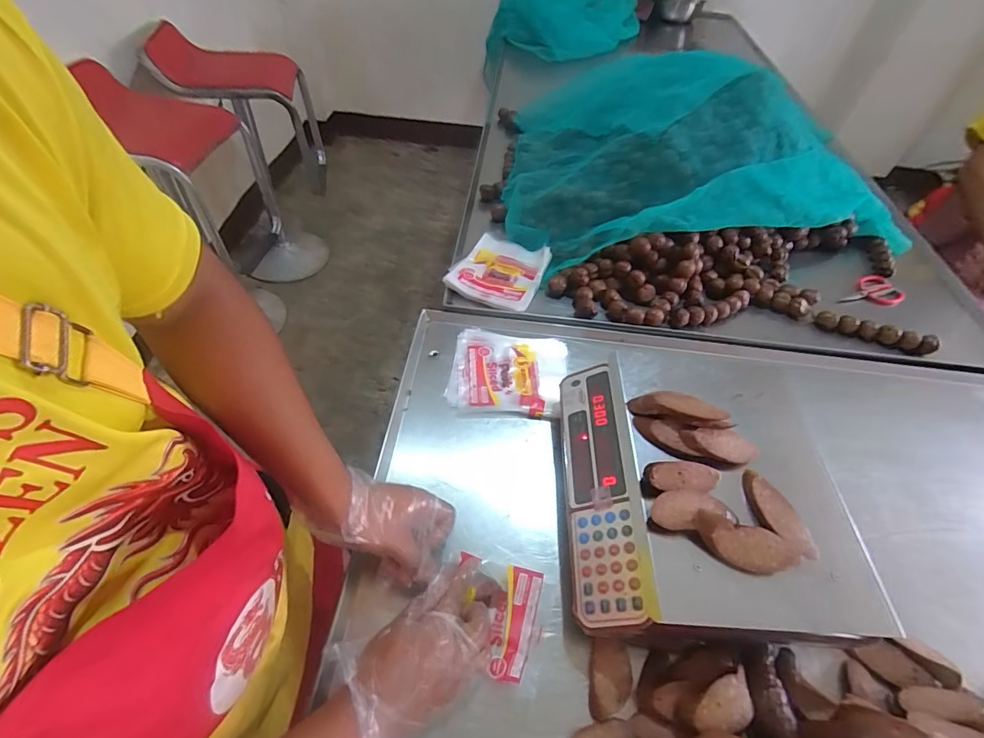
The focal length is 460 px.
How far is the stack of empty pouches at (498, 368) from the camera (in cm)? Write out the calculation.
Edge pixels: (453, 360), (566, 375)
Physical size across the view ≈ 18.8 cm
Size in pixels = √((566 − 453)² + (375 − 360)²) = 114 px
Distance from the camera = focal length × physical size / size in pixels = 460 × 18.8 / 114 = 75.9 cm
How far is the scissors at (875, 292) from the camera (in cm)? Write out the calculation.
Edge pixels: (842, 297), (902, 302)
Physical size across the view ≈ 12.4 cm
Size in pixels = √((902 − 842)² + (302 − 297)²) = 60 px
Distance from the camera = focal length × physical size / size in pixels = 460 × 12.4 / 60 = 95.1 cm
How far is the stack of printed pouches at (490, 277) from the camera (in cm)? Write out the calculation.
Edge pixels: (451, 267), (539, 288)
Physical size across the view ≈ 17.5 cm
Size in pixels = √((539 − 451)² + (288 − 267)²) = 90 px
Distance from the camera = focal length × physical size / size in pixels = 460 × 17.5 / 90 = 89.4 cm
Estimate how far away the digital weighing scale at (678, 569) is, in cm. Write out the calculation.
Edge pixels: (572, 611), (896, 613)
Physical size across the view ≈ 41.4 cm
Size in pixels = √((896 − 572)² + (613 − 611)²) = 324 px
Distance from the camera = focal length × physical size / size in pixels = 460 × 41.4 / 324 = 58.8 cm
